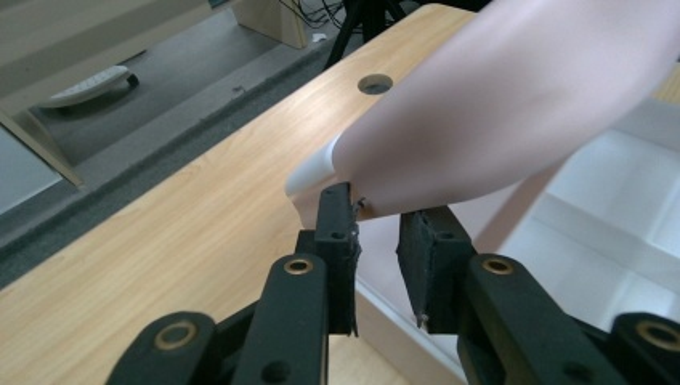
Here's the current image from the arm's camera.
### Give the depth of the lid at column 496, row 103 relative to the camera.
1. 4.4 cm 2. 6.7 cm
2.

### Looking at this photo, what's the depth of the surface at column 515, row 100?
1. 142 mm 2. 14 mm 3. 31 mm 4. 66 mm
4.

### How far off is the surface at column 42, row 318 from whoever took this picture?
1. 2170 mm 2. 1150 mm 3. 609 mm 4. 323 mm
4.

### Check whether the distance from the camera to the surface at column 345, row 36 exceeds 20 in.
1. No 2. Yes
2.

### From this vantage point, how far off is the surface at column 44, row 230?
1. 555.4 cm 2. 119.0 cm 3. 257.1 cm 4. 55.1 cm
2.

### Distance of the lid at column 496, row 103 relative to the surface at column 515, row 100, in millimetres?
3 mm

